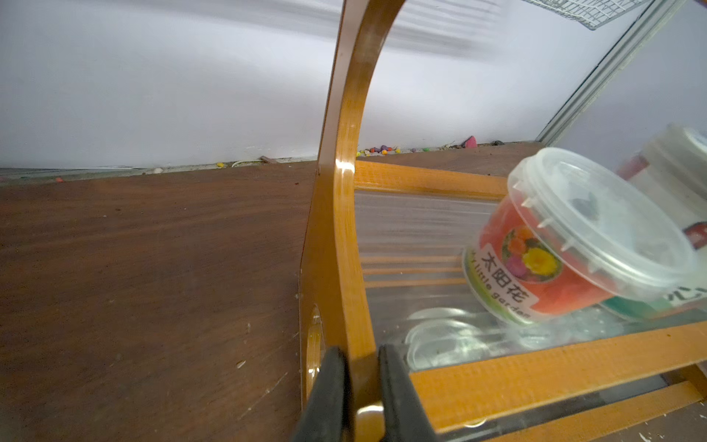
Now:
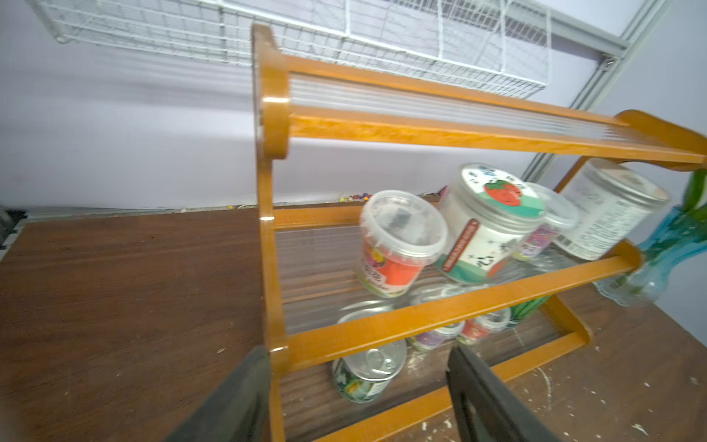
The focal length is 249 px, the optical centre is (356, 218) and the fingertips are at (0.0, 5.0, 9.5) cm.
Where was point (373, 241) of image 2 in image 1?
[548, 236]
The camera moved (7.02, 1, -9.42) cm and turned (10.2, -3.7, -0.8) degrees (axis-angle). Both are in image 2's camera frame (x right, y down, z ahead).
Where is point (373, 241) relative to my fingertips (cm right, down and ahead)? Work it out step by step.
Same point in image 1: (548, 236)
Lens distortion: small
With the camera's turn undone = (548, 236) rotated by (-10.2, 3.7, 0.8) degrees = (581, 287)
Parallax in x = 581 - 373 = 208 px
Pixels from centre = 581 - 356 = 225 px
Depth = (focal length * move right - pixels from centre * move ahead) / parallax = (249 * 7.02 - 225 * (-9.42)) / 208 = (1747.98 - (-2119.5)) / 208 = 3867.48 / 208 = 18.6 cm
Right of the camera = (x - centre x) * depth / focal length = (373 - 356) * 18.6 / 249 = 1.3 cm
Down from the camera = (y - centre y) * depth / focal length = (241 - 218) * 18.6 / 249 = 1.7 cm
From the fingertips = (right, down, depth) - fingertips = (1.3, 1.7, 18.6) - (0.0, 5.0, 9.5) = (1.3, -3.3, 9.1) cm
If I closed now, would that point be between the fingertips? no
